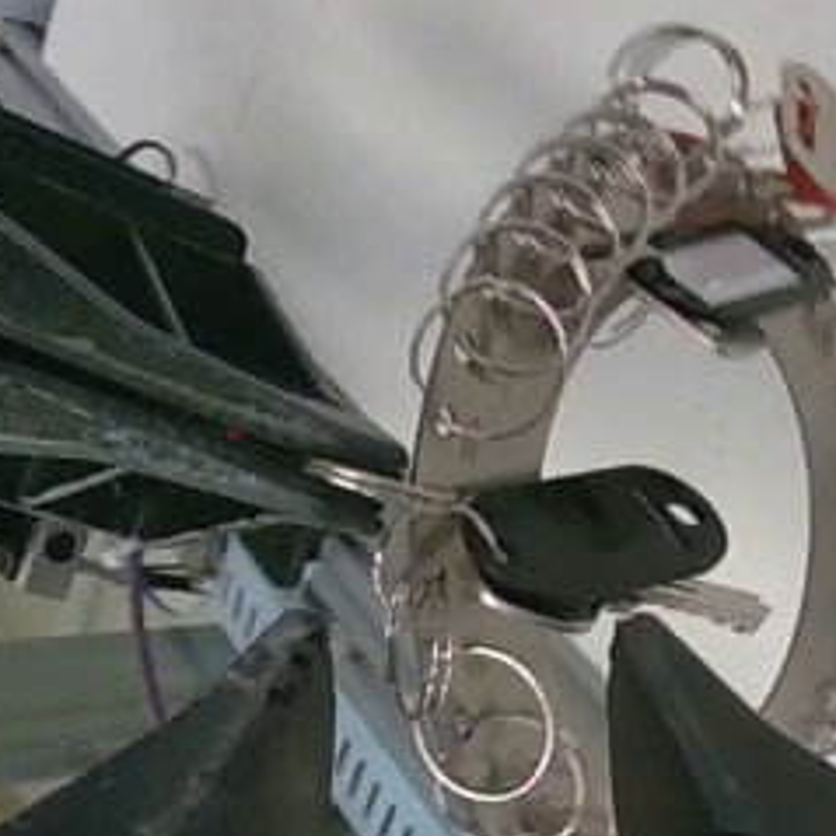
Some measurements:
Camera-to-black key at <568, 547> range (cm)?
19.1
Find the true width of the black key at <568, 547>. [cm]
2.0
